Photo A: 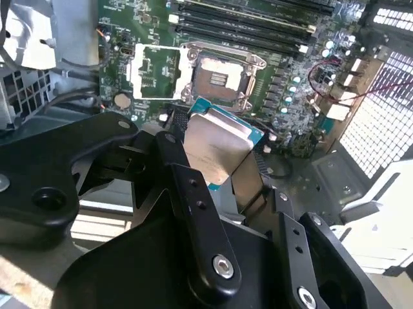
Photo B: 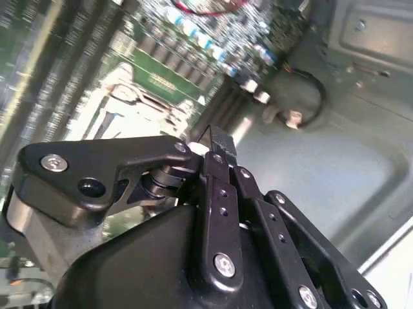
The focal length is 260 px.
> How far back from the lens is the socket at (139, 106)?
177 mm
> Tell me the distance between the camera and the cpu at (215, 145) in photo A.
146 mm
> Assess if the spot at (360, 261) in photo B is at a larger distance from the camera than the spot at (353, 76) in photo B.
nope
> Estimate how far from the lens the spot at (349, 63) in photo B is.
173 mm
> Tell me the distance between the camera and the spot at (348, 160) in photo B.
175 mm
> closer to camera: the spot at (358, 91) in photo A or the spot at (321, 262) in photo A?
the spot at (321, 262) in photo A
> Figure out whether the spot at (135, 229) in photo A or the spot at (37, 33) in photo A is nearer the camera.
the spot at (135, 229) in photo A
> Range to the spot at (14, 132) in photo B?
150 mm
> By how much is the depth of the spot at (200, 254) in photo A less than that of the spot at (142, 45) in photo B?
95 mm
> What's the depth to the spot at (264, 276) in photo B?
76 mm
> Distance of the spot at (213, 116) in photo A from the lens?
138 mm
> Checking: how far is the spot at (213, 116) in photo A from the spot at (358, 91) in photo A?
241 mm
